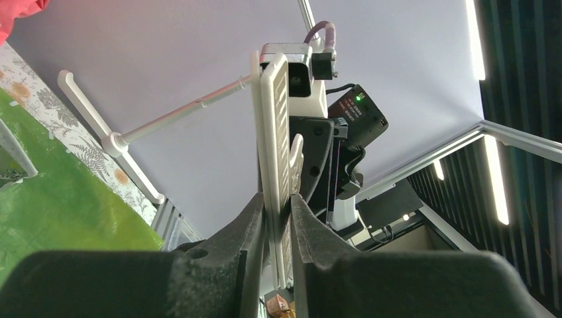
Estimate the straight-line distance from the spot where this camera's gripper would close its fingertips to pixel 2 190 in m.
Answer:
0.205

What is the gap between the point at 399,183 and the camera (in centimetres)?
103.4

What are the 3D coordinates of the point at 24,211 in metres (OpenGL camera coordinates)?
(-0.192, -0.037, -0.209)

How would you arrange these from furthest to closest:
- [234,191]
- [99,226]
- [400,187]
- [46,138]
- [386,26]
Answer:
[400,187] → [234,191] → [386,26] → [99,226] → [46,138]

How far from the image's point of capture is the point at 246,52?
68.1cm

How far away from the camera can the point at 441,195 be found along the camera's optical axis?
443.9 cm

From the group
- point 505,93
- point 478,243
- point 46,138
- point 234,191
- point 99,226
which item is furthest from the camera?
point 478,243

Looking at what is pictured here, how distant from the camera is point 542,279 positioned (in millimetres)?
3241

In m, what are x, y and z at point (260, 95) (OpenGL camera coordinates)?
(-0.008, 0.025, -0.106)

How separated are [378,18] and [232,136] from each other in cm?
47.1

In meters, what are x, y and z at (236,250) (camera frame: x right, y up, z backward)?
(-0.013, -0.024, -0.077)

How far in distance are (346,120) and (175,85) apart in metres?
0.522

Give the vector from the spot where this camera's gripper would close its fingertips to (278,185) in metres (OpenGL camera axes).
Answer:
(0.000, 0.008, 0.023)

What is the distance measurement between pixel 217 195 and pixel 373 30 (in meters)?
0.606

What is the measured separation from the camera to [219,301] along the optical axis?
0.167 ft

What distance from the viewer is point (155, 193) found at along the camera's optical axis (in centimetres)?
74.7

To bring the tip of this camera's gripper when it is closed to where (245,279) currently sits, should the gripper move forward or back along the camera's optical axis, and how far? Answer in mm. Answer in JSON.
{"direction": "back", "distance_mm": 77}

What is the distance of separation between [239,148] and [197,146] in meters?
0.110

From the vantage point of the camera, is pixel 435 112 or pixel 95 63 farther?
pixel 435 112

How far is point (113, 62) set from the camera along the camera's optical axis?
25.30 inches

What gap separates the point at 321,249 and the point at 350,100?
0.831ft

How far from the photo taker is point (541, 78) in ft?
6.702

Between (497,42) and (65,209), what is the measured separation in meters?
2.925

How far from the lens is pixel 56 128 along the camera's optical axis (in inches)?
21.16

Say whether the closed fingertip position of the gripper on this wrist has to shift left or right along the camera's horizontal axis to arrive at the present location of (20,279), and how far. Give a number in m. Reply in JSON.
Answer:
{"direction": "left", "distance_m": 0.027}

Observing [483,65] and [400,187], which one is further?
[483,65]

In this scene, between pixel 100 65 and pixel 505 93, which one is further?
pixel 505 93
